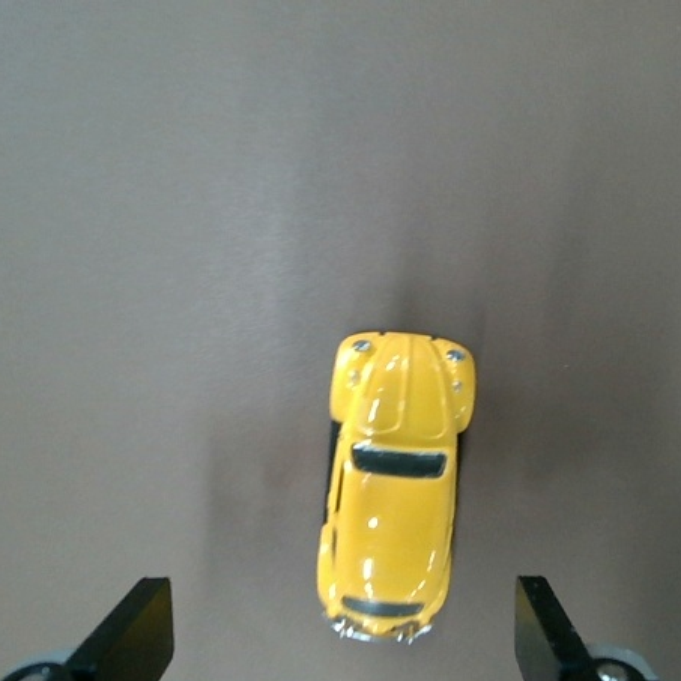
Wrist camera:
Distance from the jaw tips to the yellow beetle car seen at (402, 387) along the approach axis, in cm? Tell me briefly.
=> That'd be 2.4 cm.
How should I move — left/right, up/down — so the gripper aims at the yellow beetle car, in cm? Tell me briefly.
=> 1.7 cm right and 5.4 cm up should do it.
